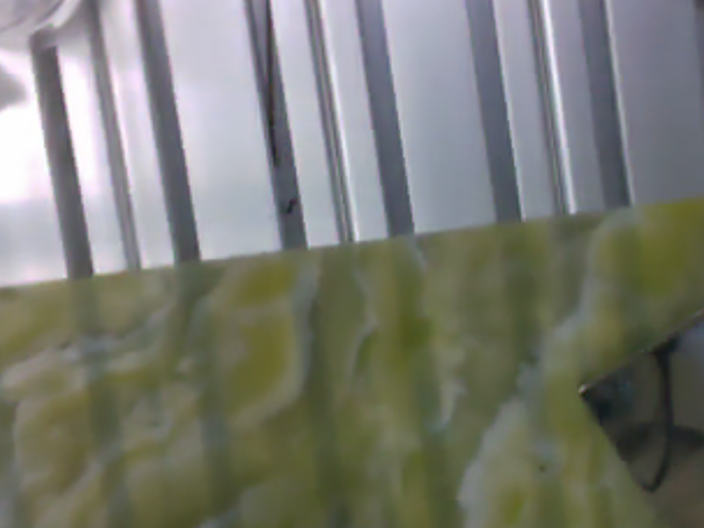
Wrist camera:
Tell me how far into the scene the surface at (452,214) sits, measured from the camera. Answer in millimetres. roughly 380 millimetres
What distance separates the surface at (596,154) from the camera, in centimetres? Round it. roughly 37 centimetres
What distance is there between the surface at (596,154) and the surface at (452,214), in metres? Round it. roughly 0.06 metres
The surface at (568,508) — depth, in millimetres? roughly 378 millimetres
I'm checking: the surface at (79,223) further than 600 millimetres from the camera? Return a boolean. false
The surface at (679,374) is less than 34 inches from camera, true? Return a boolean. true
